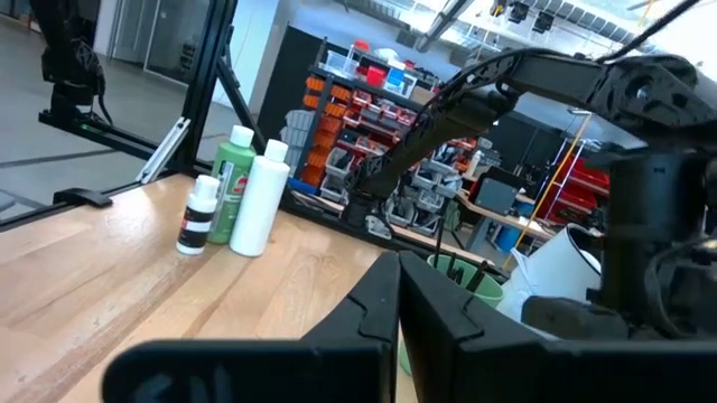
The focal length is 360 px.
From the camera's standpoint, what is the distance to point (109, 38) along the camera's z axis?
455.5cm

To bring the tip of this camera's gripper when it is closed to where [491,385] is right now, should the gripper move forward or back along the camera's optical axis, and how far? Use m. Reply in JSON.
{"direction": "back", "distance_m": 0.063}

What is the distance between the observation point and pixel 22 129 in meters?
2.690

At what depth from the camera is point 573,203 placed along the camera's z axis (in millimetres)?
3733

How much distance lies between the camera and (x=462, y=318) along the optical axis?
0.065 m

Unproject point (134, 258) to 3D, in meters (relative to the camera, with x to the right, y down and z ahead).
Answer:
(-0.256, 0.062, 0.412)

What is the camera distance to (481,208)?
2223mm

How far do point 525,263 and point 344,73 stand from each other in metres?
2.244

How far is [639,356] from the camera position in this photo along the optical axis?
3.5 centimetres

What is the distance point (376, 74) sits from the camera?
230.7cm

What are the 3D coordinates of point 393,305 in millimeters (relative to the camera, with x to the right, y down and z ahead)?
(7, 20, 71)

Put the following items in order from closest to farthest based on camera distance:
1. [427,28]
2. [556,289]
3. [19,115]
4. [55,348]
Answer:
[55,348] → [556,289] → [19,115] → [427,28]

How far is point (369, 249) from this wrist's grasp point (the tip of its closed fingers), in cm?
60.3

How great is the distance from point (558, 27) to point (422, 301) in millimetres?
4781

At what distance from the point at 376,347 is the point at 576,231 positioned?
18.97 inches

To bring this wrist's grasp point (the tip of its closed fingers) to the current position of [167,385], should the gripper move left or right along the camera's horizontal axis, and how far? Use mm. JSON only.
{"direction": "left", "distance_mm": 30}

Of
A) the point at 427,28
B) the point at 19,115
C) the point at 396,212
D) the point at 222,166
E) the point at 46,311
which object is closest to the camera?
the point at 46,311

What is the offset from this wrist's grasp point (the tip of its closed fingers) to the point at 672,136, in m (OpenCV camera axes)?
(0.205, -0.065, 0.140)

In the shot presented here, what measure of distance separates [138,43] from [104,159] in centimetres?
272.4

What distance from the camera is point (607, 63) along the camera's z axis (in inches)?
12.26

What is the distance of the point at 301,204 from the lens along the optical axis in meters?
0.730

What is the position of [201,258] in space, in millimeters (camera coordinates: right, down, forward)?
(-203, 69, 464)

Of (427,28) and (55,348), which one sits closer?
(55,348)

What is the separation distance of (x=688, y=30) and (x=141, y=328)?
15.181 feet

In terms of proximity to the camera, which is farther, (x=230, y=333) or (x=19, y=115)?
(x=19, y=115)

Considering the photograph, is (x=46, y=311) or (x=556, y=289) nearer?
(x=46, y=311)

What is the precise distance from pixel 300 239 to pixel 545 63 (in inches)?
17.34
